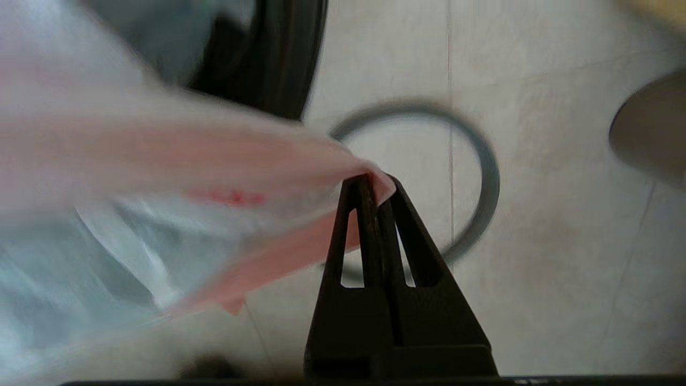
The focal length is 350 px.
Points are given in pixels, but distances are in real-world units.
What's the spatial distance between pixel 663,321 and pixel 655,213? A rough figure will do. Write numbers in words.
thirty-one centimetres
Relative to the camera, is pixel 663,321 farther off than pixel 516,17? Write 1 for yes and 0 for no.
1
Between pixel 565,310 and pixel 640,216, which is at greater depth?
pixel 565,310
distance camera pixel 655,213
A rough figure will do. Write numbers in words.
fifty-two centimetres
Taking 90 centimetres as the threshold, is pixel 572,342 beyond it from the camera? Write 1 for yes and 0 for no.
0
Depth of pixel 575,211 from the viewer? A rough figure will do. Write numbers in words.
fifty centimetres
